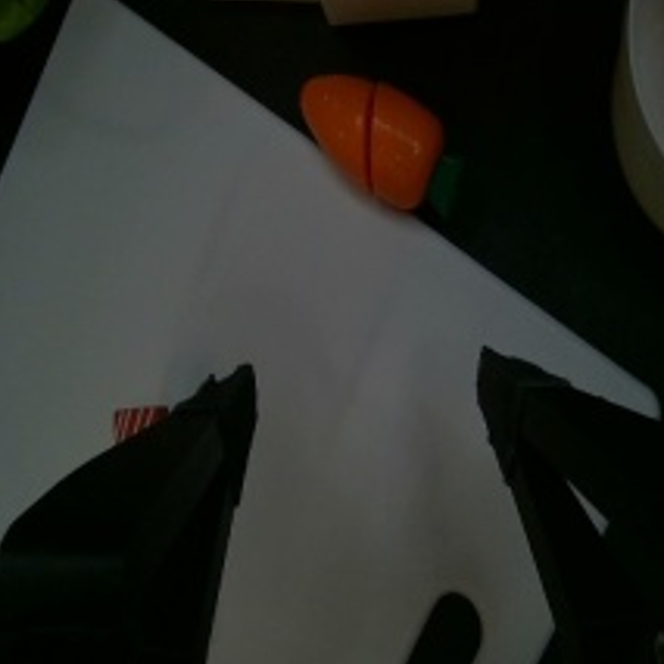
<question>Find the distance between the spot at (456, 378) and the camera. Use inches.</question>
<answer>I'd say 9.1 inches.</answer>
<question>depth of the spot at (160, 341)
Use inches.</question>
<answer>The spot at (160, 341) sits about 11.4 inches away.</answer>
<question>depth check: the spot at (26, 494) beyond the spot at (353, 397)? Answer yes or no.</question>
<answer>Yes</answer>
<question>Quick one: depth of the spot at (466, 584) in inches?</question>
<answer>8.7 inches, roughly.</answer>
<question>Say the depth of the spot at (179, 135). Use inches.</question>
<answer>About 11.7 inches.</answer>
